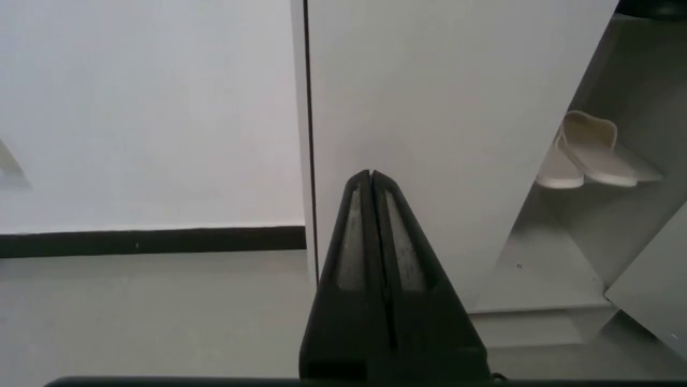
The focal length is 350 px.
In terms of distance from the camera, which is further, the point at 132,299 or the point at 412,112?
the point at 132,299

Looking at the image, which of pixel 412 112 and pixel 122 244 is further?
pixel 122 244

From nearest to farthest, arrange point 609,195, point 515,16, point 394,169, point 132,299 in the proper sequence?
point 515,16 < point 394,169 < point 609,195 < point 132,299

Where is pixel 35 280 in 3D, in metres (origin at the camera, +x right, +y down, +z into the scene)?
(-0.540, 0.147, 0.617)

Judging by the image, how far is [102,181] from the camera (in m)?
0.563

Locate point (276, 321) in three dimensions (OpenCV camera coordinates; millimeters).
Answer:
(-106, 200, 565)

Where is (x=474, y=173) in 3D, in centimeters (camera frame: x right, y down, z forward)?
(11.2, -2.0, 29.7)

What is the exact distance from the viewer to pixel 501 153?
285mm

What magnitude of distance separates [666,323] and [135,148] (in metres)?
0.738

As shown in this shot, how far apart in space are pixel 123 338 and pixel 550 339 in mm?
660

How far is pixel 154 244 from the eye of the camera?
2.101ft

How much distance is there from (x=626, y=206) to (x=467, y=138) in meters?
0.330

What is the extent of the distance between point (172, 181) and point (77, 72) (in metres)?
0.190

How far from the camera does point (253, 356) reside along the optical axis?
1.721 ft

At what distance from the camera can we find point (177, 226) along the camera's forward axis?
2.054 ft

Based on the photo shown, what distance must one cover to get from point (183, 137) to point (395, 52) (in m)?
0.399

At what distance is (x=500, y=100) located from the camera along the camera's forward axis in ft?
0.836

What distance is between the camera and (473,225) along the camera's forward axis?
33.8 centimetres

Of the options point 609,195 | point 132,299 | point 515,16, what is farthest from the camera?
point 132,299

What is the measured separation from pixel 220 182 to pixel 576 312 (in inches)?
23.55

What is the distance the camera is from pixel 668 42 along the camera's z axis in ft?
1.299

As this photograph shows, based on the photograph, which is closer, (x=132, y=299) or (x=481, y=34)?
(x=481, y=34)

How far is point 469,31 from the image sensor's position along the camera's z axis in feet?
0.727
